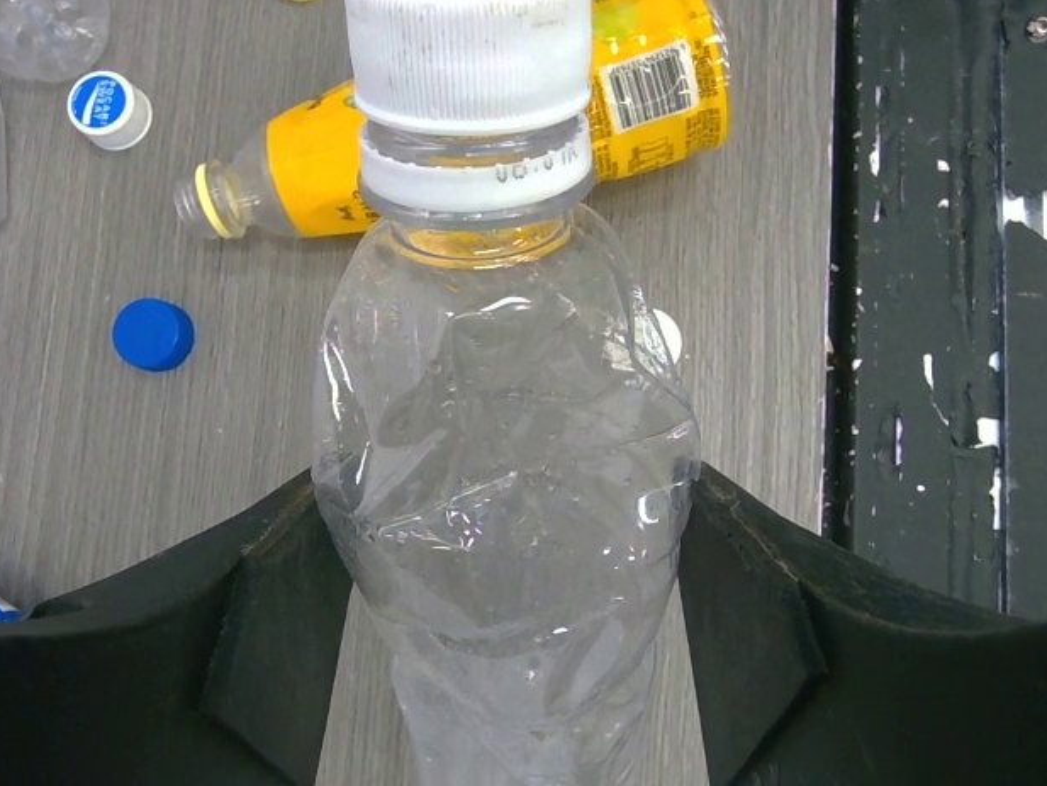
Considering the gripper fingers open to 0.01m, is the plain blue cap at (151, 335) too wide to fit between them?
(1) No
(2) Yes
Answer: 2
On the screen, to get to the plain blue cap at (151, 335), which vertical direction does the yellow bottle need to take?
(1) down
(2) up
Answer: 1
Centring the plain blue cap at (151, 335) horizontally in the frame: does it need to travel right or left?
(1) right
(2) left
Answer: 1
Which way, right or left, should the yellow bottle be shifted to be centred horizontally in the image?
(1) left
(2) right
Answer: 2
